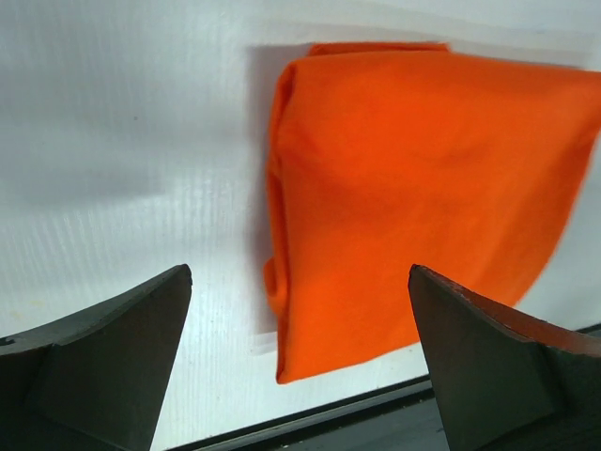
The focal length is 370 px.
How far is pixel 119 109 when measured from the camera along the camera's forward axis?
0.520ft

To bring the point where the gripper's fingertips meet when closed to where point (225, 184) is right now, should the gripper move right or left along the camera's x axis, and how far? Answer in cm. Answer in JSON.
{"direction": "left", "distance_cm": 3.8}

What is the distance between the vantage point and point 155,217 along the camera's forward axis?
0.611 feet

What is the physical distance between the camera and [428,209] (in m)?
0.23

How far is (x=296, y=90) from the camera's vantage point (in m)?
0.17

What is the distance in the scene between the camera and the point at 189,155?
0.18 m

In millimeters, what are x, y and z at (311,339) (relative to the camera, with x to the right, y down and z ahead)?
(6, 68, 231)

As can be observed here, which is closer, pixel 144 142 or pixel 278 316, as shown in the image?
pixel 144 142

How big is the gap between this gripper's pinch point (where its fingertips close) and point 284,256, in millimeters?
55

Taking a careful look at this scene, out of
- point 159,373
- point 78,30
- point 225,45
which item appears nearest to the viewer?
point 159,373

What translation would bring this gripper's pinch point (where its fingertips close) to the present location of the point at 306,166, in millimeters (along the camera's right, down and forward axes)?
(4, -50, 36)

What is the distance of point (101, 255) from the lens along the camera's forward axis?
0.18m

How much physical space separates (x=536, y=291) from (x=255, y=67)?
1.139ft

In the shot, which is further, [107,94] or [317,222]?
[317,222]

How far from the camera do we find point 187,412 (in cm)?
26.0

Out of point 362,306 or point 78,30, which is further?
point 362,306

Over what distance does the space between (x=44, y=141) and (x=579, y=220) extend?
0.41 meters

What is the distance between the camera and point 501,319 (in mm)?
88

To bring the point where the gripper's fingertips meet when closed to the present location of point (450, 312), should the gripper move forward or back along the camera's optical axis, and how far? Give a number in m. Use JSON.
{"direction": "back", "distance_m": 0.041}

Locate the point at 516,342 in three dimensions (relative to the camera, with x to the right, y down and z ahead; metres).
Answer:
(0.044, 0.023, 0.074)

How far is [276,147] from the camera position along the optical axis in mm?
180

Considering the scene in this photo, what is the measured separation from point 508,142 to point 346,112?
125 mm

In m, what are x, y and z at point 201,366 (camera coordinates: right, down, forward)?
(-0.067, 0.091, 0.246)

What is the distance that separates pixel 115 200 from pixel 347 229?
12.2 centimetres

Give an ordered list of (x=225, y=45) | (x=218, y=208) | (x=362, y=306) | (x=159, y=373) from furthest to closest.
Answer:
(x=362, y=306) > (x=218, y=208) > (x=225, y=45) > (x=159, y=373)

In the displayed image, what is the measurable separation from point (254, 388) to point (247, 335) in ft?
0.18

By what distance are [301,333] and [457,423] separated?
0.13m
